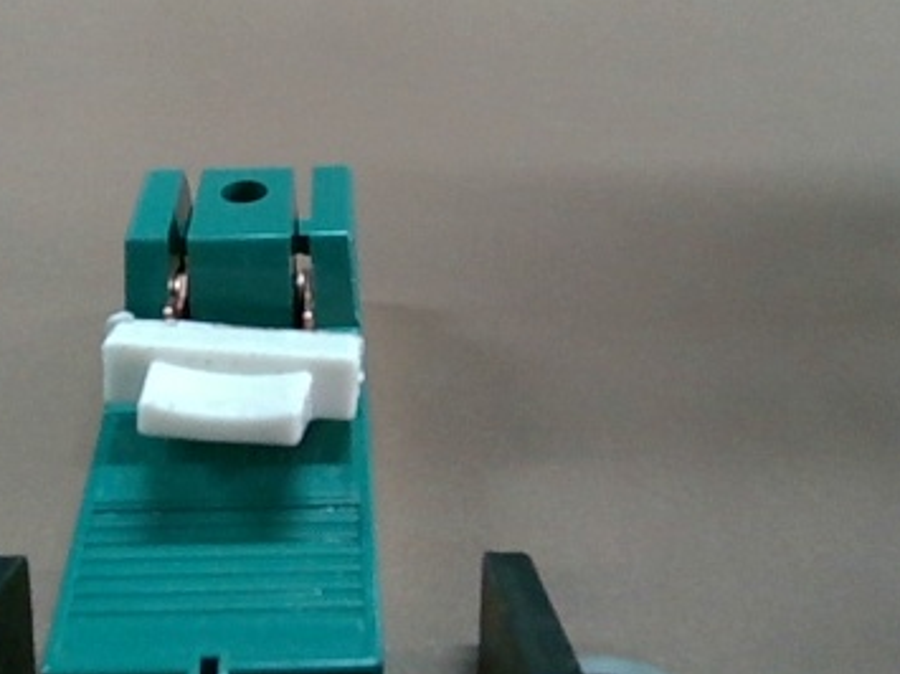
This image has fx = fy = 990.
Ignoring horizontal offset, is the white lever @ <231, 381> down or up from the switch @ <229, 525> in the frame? up
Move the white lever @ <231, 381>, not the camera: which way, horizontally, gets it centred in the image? right
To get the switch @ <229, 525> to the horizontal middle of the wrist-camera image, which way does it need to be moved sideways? right
